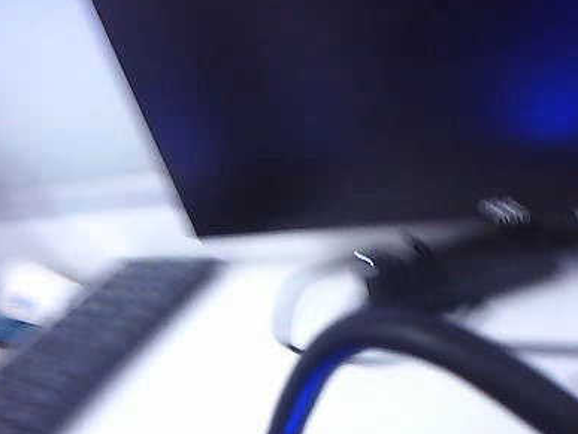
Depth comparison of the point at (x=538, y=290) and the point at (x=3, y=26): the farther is the point at (x=3, y=26).
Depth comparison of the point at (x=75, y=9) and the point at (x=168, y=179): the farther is the point at (x=75, y=9).
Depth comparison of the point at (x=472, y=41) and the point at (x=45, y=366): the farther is the point at (x=45, y=366).
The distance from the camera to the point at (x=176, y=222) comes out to seventy-one centimetres.
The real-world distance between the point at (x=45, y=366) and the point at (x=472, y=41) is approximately forty-four centimetres.
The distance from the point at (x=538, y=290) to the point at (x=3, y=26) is fifty-six centimetres.
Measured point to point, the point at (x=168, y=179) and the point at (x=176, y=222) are sixteen centimetres apart.
